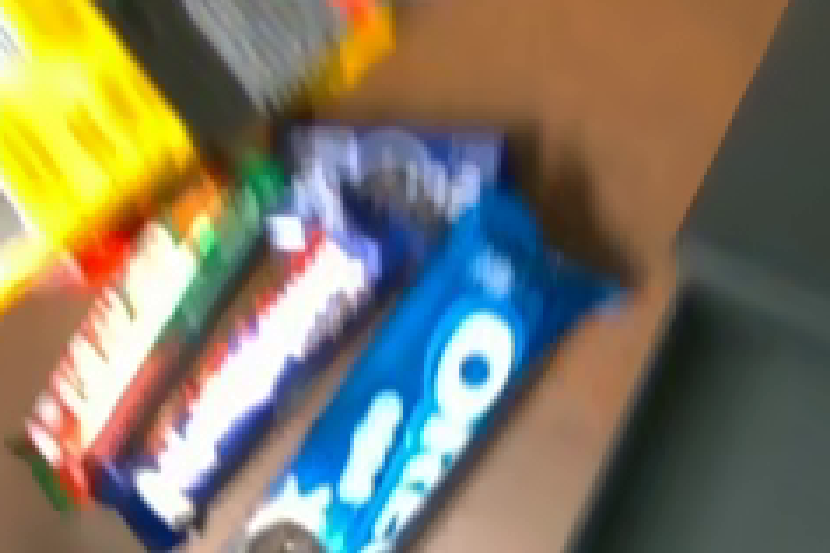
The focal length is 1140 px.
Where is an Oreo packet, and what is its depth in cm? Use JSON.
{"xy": [495, 299], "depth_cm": 33.3}
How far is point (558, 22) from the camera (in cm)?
38.8
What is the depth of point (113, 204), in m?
0.371
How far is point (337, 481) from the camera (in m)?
0.331
